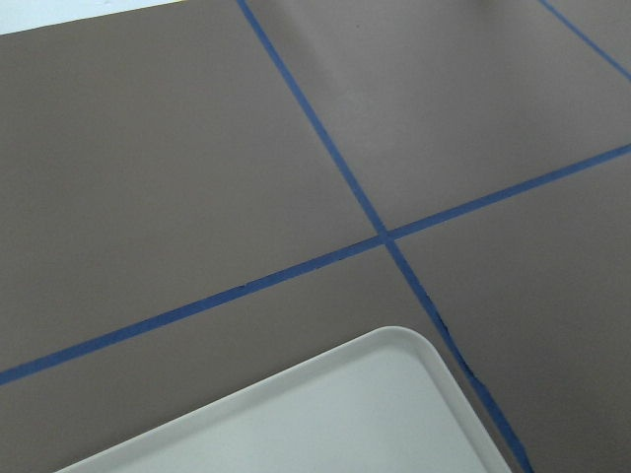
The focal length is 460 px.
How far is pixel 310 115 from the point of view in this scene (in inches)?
18.88

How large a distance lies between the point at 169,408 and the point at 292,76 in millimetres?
361

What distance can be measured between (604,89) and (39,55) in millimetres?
642

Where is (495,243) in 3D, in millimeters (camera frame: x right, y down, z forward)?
(162, 4, 415)

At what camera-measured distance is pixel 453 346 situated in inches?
14.26

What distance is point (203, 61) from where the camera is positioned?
50.9 centimetres

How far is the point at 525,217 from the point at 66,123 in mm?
451

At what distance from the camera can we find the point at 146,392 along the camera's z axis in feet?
1.072

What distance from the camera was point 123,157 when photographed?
433 mm

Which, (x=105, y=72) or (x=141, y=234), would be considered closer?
(x=141, y=234)

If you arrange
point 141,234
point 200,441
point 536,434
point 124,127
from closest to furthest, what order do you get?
point 200,441 < point 536,434 < point 141,234 < point 124,127

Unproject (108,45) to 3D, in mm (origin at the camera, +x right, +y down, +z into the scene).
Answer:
(-231, -216, 511)

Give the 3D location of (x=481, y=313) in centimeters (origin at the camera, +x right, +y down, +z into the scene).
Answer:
(13.7, 6.2, 37.9)

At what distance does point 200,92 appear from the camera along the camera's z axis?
1.590 ft

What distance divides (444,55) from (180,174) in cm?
34.3

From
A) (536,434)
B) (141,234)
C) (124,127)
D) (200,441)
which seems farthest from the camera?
(124,127)

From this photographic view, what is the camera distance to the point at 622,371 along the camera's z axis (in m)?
0.362

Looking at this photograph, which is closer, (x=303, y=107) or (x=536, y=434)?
(x=536, y=434)

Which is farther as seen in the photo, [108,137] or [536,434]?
[108,137]

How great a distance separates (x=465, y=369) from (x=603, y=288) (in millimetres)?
155

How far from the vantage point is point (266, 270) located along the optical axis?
1.259 ft

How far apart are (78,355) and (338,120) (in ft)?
1.056

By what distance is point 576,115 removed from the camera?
511mm
